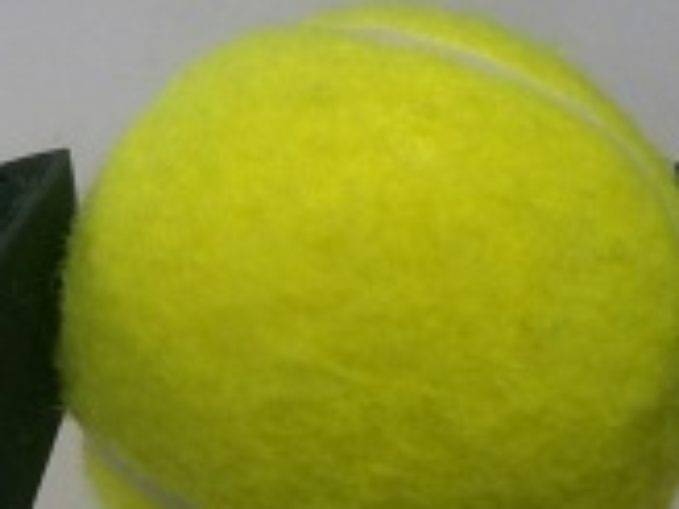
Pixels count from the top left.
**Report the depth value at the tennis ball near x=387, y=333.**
6.1 cm

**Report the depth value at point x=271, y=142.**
6.6 cm

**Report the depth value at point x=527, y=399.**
6.2 cm

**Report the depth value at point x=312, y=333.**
6.1 cm

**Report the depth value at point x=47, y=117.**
19.1 cm

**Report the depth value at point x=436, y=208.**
6.3 cm

